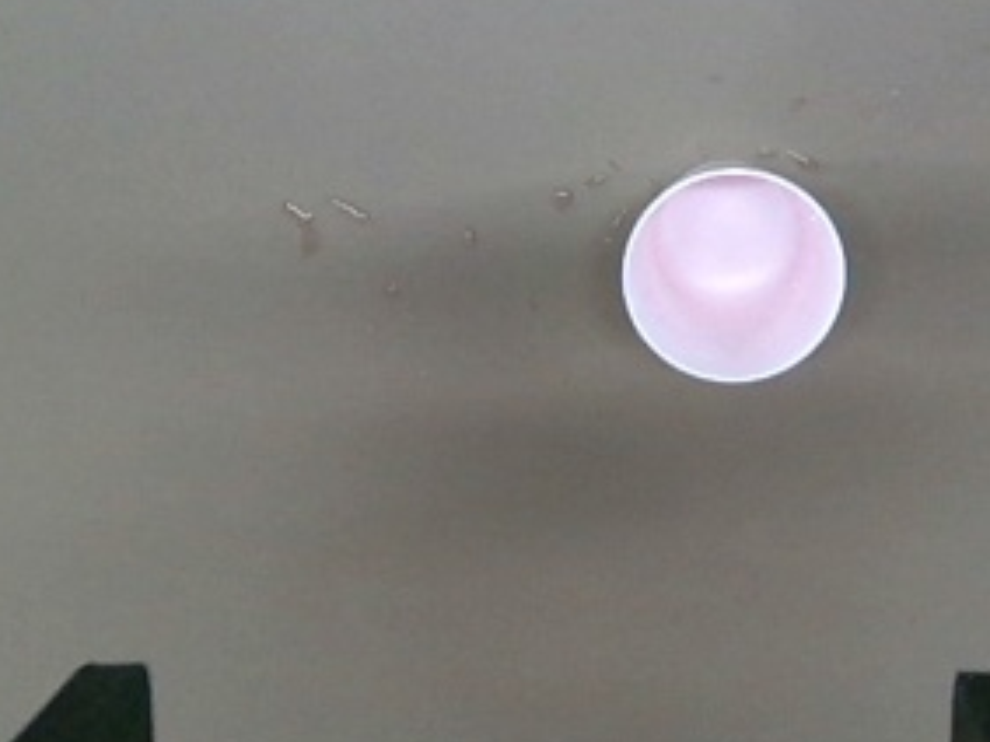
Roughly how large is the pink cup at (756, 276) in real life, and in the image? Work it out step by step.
Physical span ≈ 8.3 cm
Opposite edges: (620, 276), (844, 276)
Apparent span = 844 − 620 = 224 px
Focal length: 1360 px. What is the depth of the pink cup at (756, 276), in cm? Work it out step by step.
Depth = focal length × physical span ÷ apparent span = 1360 × 8.3 ÷ 224 = 50.4 cm
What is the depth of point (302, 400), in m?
0.561
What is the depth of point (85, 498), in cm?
56.9
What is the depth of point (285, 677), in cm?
58.3
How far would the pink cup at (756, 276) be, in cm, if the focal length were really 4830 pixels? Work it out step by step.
Depth = focal length × physical span ÷ apparent span = 4830 × 8.3 ÷ 224 = 179.0 cm
